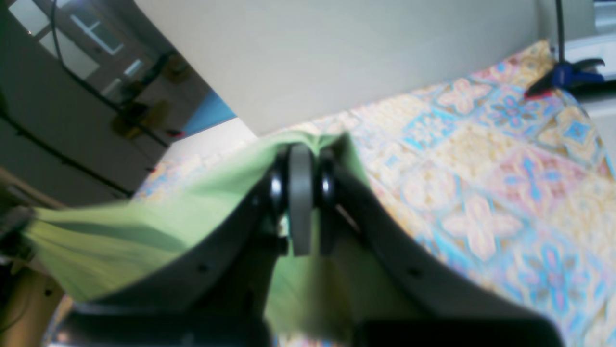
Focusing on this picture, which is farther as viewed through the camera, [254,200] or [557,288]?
[557,288]

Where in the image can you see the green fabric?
[144, 226]

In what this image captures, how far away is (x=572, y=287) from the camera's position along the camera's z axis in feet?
0.830

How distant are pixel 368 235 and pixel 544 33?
0.555 meters

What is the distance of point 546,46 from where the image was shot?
41.7cm

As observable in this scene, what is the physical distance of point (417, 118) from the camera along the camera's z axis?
49.5 cm

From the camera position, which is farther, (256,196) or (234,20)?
(234,20)

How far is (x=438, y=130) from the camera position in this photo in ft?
1.483

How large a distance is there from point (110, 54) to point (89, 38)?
0.423 feet

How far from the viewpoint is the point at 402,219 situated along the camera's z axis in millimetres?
394

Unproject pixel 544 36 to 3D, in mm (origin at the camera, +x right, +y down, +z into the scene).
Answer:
(379, -221, 417)

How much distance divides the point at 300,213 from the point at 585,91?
0.482m

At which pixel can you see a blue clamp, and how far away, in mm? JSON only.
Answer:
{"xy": [570, 74], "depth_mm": 358}

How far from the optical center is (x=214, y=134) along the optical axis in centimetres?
102.2

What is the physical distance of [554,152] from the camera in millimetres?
334

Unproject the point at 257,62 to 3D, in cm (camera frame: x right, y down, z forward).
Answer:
(-11.2, -24.4, 57.5)

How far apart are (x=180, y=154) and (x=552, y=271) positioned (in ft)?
3.812

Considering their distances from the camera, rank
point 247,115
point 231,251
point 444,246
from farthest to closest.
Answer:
point 247,115 → point 444,246 → point 231,251

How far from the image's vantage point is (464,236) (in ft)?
1.093
